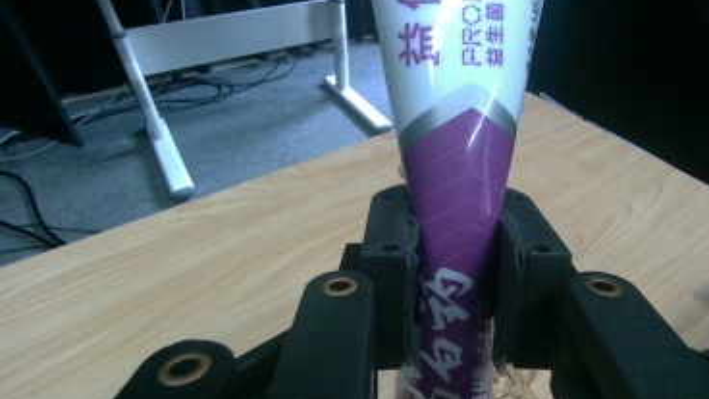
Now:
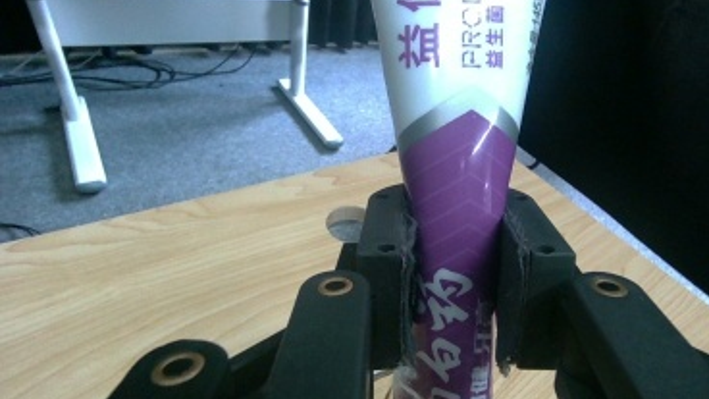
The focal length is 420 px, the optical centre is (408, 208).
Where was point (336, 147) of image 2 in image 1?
[386, 132]
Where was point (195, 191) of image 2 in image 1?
hidden
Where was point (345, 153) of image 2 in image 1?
hidden
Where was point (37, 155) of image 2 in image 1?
[136, 172]
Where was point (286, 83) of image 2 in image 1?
[332, 80]
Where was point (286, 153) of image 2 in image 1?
[341, 143]
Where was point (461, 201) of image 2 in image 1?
moved
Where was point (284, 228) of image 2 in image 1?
[363, 180]
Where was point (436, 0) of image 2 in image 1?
moved
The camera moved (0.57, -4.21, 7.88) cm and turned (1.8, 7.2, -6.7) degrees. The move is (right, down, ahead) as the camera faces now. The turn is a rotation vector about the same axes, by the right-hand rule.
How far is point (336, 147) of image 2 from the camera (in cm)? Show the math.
Match in image 1: (386, 132)
Lens distortion: small
Without the rotation = (386, 132) rotated by (-1.8, -7.2, 6.7) degrees = (341, 139)
Shift in y = 139 − 147 = -8 px, too small to triangulate
Estimated depth ≈ 153.8 cm
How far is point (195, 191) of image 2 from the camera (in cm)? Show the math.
Match in image 1: hidden, so can't triangulate
Estimated depth ≈ 122.5 cm
